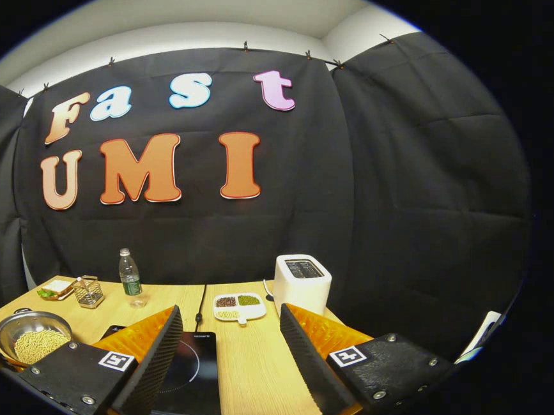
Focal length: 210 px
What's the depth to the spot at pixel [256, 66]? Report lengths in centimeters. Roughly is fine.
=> The spot at pixel [256, 66] sits about 90 centimeters away.
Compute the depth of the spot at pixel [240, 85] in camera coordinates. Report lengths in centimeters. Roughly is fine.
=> The depth is 87 centimeters.
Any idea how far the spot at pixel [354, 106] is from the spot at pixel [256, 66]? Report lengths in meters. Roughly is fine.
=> I get 0.59 meters.
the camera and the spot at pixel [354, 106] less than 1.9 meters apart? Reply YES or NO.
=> YES
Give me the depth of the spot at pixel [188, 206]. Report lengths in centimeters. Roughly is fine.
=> Maybe 80 centimeters.
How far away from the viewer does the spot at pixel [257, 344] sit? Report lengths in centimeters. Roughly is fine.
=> Looks like 41 centimeters.
